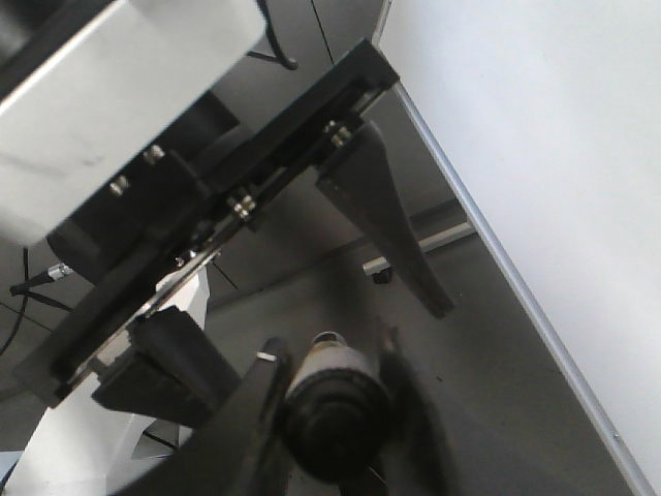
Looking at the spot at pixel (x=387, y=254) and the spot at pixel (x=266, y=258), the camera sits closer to the spot at pixel (x=387, y=254).
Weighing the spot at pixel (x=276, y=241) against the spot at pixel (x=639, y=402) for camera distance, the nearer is the spot at pixel (x=639, y=402).
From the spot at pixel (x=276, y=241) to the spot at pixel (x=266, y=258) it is 7.4 centimeters.
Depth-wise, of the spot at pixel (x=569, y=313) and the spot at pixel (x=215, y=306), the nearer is the spot at pixel (x=569, y=313).
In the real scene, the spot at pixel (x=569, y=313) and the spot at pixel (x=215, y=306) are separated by 108.0 centimeters, point to point.
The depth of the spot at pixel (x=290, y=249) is 122.5 centimeters.
